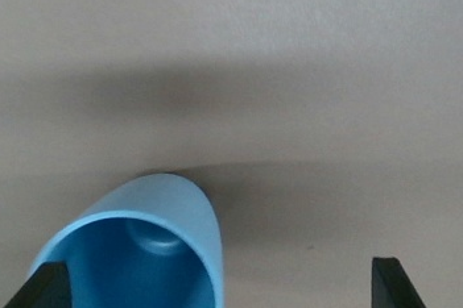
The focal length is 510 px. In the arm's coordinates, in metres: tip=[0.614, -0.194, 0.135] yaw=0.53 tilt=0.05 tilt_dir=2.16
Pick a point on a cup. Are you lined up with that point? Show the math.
Cup: pixel (141, 253)
Spot straight below the gripper: (235, 168)
Error right in the image ≈ -0.056 m
Error up in the image ≈ -0.050 m
Image right, in the arm's axes = (cos(yaw), sin(yaw)) = (cos(0.53), sin(0.53)) = (0.863, 0.506)
Image up, in the arm's axes = (-sin(yaw), cos(yaw)) = (-0.506, 0.863)
Move = error right × image right + error up × image up = -0.056 × (0.863, 0.506) + (-0.050) × (-0.506, 0.863) = (-0.023, -0.071) m
Target = tip + move = (0.614, -0.194) + (-0.023, -0.071) = (0.591, -0.265) m
Length of the move = √((-0.023)² + (-0.071)²) = 0.075 m
Lined up (within 0.02 m)? 0.075 ≥ 0.02, so no
